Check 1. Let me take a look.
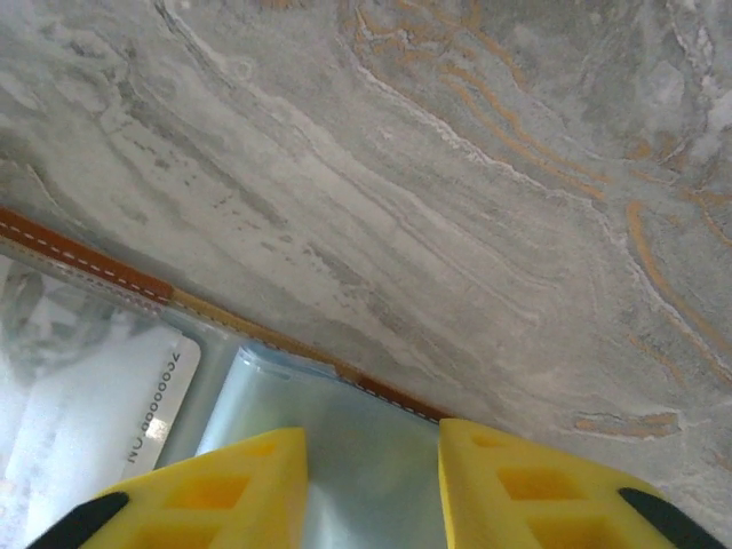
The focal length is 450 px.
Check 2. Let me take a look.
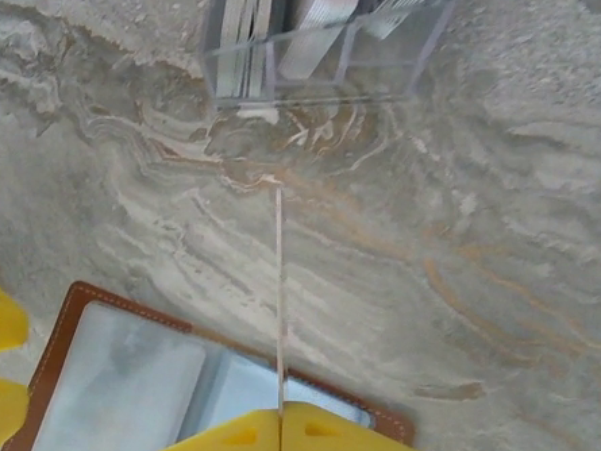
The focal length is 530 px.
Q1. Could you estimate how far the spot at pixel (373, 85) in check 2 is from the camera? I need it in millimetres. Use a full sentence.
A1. Relative to the camera, the spot at pixel (373, 85) in check 2 sits at a depth of 215mm.

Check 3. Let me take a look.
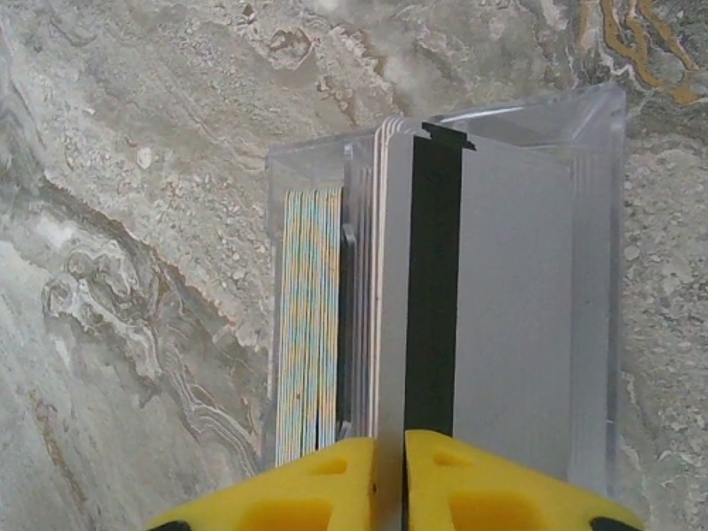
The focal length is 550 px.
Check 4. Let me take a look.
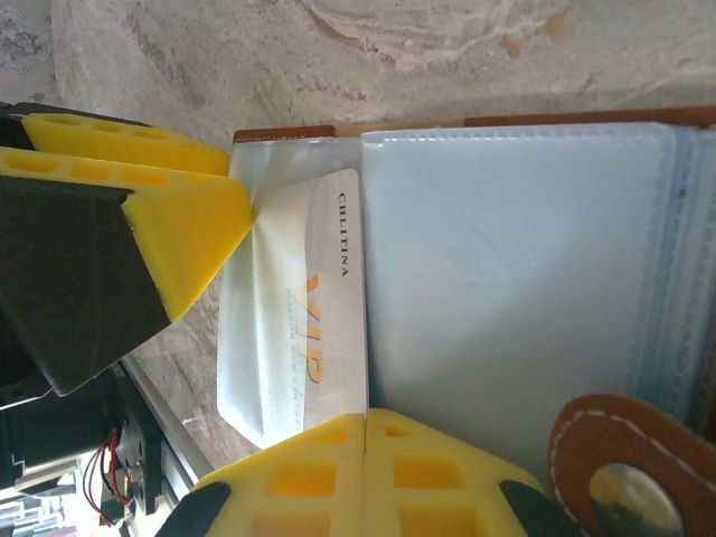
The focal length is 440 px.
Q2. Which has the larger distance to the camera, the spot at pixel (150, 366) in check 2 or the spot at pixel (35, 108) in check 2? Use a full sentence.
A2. In terms of distance to the camera, between the spot at pixel (150, 366) in check 2 and the spot at pixel (35, 108) in check 2 the larger belongs to the spot at pixel (35, 108) in check 2.

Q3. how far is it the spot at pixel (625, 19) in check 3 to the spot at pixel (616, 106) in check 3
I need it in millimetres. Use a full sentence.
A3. The straight-line distance between the spot at pixel (625, 19) in check 3 and the spot at pixel (616, 106) in check 3 is 25mm.

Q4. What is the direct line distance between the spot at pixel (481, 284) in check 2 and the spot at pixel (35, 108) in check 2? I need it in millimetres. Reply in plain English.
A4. Straight-line distance, the spot at pixel (481, 284) in check 2 to the spot at pixel (35, 108) in check 2: 255mm.

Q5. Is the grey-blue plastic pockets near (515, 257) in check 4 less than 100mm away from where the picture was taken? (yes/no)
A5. yes

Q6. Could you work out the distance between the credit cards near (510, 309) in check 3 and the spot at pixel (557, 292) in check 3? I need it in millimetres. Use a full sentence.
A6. A string stretched from the credit cards near (510, 309) in check 3 to the spot at pixel (557, 292) in check 3 would measure 16mm.

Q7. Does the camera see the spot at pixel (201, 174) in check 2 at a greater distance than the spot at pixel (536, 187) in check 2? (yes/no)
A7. yes

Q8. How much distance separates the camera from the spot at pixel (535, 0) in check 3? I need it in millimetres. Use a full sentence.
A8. Relative to the camera, the spot at pixel (535, 0) in check 3 sits at a depth of 165mm.

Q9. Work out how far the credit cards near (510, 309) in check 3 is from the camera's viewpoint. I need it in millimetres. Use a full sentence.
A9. The photo places the credit cards near (510, 309) in check 3 at a depth of 109mm.

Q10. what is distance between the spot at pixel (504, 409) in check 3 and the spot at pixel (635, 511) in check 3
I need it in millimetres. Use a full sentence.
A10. As the crow flies, the spot at pixel (504, 409) in check 3 to the spot at pixel (635, 511) in check 3 is 74mm.

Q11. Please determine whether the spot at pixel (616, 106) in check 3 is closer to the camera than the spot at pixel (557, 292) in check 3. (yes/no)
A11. no

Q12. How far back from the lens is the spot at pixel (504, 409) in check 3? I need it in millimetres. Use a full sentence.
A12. In camera coordinates, the spot at pixel (504, 409) in check 3 has a depth of 108mm.

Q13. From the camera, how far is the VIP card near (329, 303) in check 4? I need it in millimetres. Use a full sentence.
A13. The VIP card near (329, 303) in check 4 is at a depth of 102mm.

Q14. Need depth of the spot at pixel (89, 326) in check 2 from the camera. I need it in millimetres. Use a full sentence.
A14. Relative to the camera, the spot at pixel (89, 326) in check 2 sits at a depth of 222mm.

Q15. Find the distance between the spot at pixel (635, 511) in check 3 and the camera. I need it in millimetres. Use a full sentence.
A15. Relative to the camera, the spot at pixel (635, 511) in check 3 sits at a depth of 149mm.

